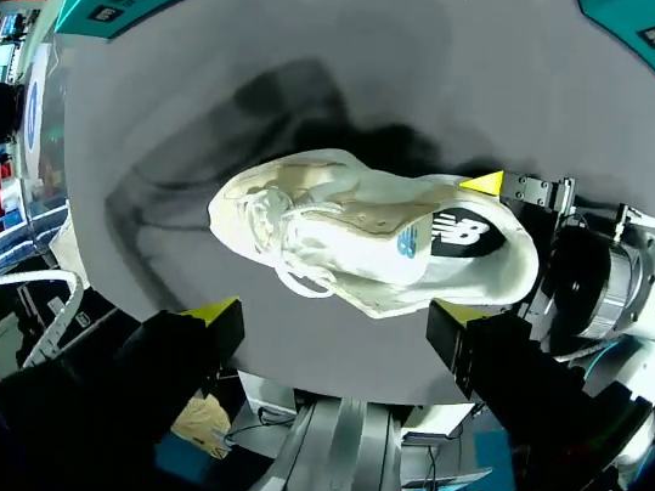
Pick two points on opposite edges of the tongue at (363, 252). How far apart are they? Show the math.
Actual span ≈ 9.5 cm
Edge pixels: (301, 256), (430, 248)
Span in pixels = sqrt((430 - 301)^2 + (256 - 248)^2) = 129 px
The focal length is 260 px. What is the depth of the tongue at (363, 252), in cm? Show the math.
Depth = focal length * actual span / span in pixels = 260 * 9.5 / 129 = 19.1 cm
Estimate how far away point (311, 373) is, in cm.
34.0
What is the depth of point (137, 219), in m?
0.321
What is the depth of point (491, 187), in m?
0.181
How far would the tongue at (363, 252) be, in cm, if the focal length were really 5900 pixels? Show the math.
Depth = focal length * actual span / span in pixels = 5900 * 9.5 / 129 = 434.5 cm
